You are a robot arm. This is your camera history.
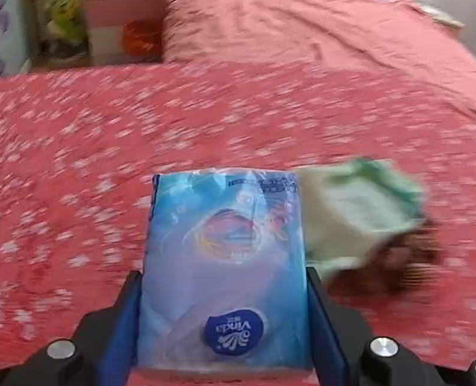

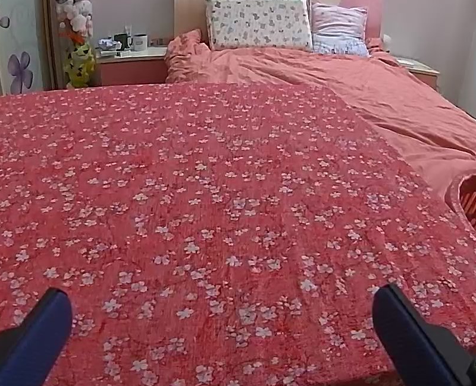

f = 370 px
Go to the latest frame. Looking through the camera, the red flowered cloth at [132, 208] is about 32.8 centimeters away.
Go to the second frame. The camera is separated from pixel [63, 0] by 186.1 centimeters.
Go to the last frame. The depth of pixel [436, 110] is 148.4 centimeters.
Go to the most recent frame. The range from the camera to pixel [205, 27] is 219.4 centimeters.
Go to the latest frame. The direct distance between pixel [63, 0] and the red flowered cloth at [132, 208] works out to 218.8 centimeters.
